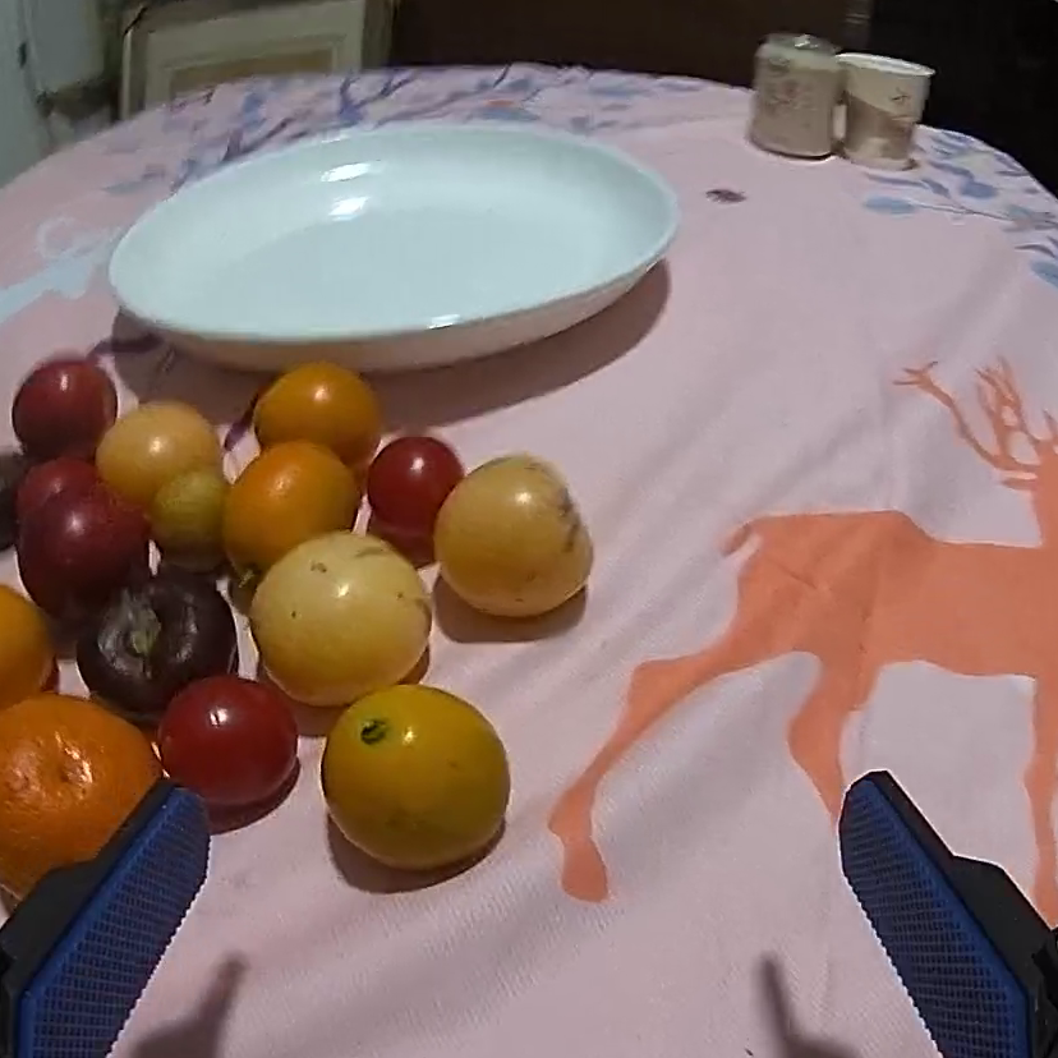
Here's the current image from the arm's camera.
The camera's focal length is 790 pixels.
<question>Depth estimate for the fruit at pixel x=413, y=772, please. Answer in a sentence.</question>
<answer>I'd estimate 13.8 cm.</answer>
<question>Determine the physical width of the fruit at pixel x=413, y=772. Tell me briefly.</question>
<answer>roughly 3.6 cm</answer>
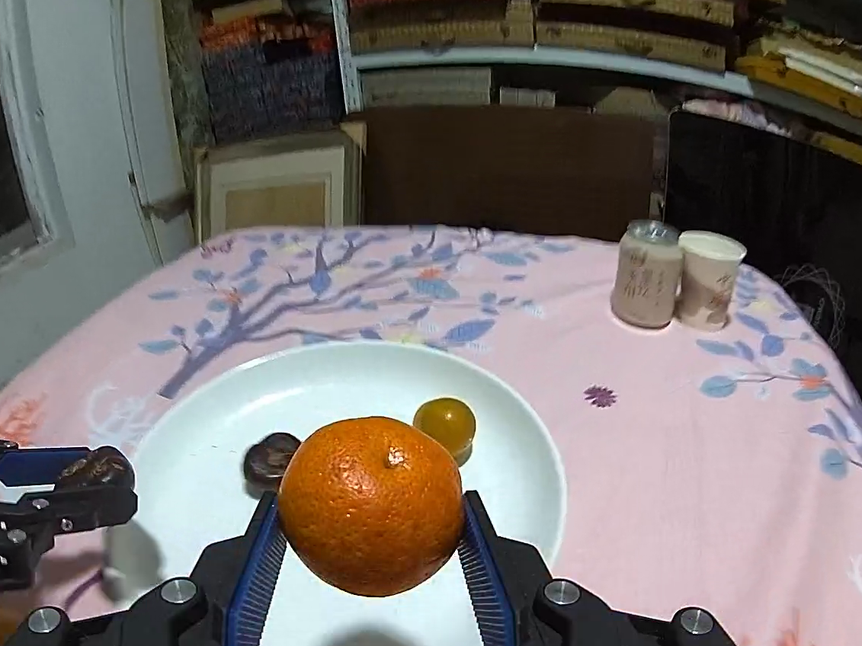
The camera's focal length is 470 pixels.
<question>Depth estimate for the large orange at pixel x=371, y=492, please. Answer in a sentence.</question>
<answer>I'd estimate 10.0 cm.</answer>
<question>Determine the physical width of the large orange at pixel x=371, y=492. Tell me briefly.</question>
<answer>roughly 4.3 cm</answer>
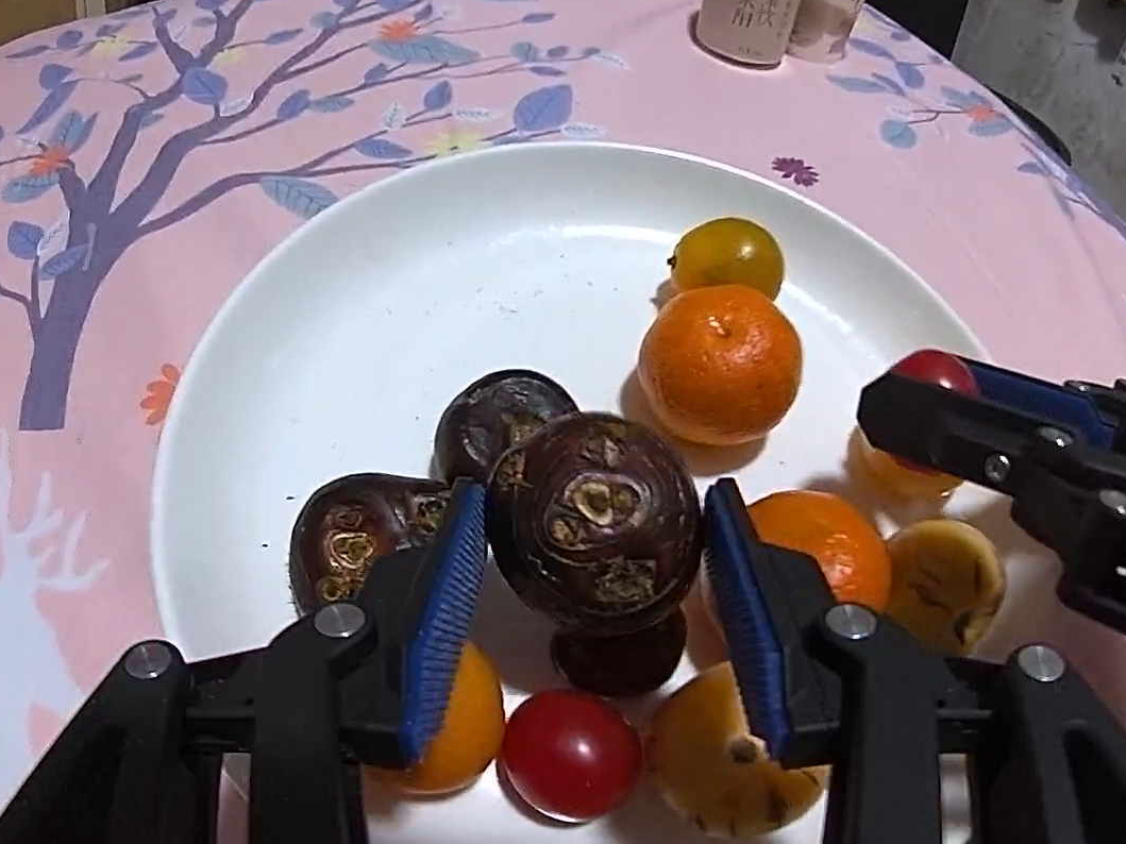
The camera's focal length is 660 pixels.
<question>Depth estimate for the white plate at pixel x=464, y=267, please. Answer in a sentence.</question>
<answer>I'd estimate 22.2 cm.</answer>
